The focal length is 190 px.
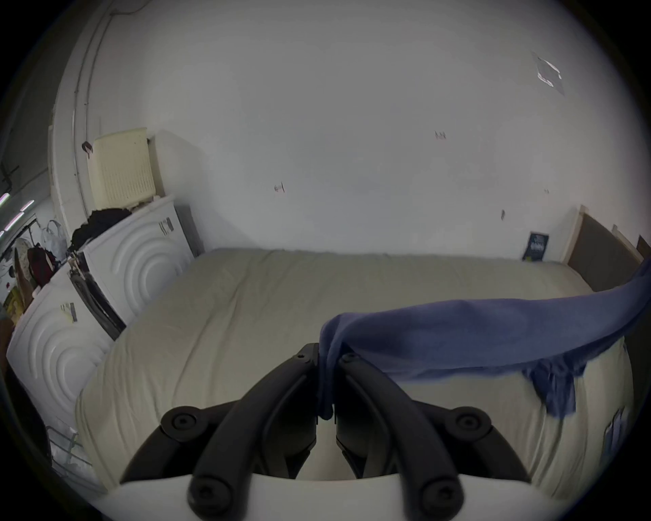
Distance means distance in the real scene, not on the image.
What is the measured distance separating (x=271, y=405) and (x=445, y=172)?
80.7 cm

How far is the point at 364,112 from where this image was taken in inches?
21.41

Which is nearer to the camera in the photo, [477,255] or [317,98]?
[317,98]

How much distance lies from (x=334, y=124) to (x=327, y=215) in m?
0.368

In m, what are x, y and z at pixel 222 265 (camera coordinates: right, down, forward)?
(-0.433, 0.016, 0.737)

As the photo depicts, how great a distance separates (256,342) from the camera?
0.415 meters

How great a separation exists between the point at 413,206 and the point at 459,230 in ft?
0.785

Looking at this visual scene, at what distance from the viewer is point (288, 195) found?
783 mm

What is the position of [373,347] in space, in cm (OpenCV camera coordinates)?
(3.3, 6.0, 12.3)

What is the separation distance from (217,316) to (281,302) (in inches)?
7.86

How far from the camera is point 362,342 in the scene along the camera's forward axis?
121mm

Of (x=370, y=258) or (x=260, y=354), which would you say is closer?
(x=260, y=354)

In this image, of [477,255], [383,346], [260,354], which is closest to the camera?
[383,346]

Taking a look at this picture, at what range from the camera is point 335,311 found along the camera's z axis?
484 millimetres

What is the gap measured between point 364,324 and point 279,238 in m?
0.842

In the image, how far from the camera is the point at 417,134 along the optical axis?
54.1 cm

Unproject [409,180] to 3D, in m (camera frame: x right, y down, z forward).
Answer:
(0.313, -0.303, 0.643)

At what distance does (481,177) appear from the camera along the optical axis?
0.548 meters

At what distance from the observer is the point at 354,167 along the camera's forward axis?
26.15 inches

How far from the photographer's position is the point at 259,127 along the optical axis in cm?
63.9

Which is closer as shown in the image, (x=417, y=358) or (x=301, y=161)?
(x=417, y=358)

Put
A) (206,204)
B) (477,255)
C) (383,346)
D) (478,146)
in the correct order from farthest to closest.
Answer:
(206,204)
(477,255)
(478,146)
(383,346)

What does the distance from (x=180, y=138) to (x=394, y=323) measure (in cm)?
123.9
